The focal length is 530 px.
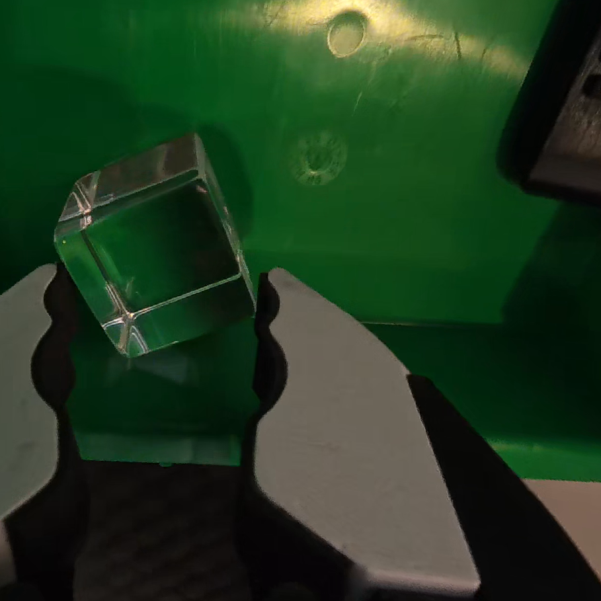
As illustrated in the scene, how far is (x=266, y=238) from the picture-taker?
0.540 feet

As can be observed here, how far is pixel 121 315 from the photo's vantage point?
0.13 metres

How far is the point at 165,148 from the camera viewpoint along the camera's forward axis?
132 millimetres

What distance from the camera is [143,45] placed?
12.7 centimetres

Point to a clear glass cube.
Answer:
(152, 250)

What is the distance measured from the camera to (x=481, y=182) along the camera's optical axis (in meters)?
0.17

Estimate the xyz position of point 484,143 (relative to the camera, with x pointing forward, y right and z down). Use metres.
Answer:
(0.164, 0.047, -0.043)

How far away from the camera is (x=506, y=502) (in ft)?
0.26

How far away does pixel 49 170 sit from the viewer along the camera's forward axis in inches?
5.36

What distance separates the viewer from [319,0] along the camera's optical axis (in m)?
0.13
